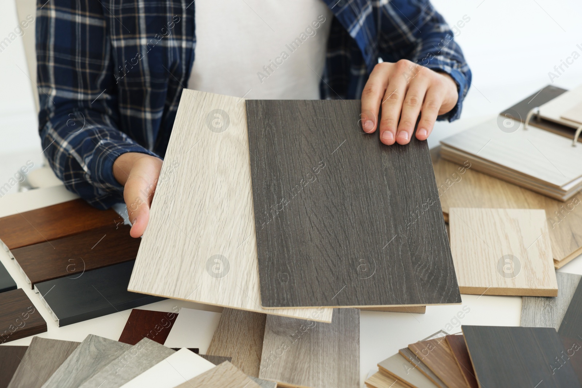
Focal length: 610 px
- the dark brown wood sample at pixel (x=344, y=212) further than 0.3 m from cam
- yes
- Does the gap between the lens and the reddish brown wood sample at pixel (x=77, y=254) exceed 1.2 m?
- no
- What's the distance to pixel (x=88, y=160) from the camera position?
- The z-distance from the camera to pixel (x=88, y=160) is 0.972 m.
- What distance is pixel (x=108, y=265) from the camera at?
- Pixel (x=108, y=265) is at a depth of 0.845 m.
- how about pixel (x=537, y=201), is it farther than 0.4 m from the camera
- yes
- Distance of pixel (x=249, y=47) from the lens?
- In camera coordinates, pixel (x=249, y=47) has a depth of 1.133 m.
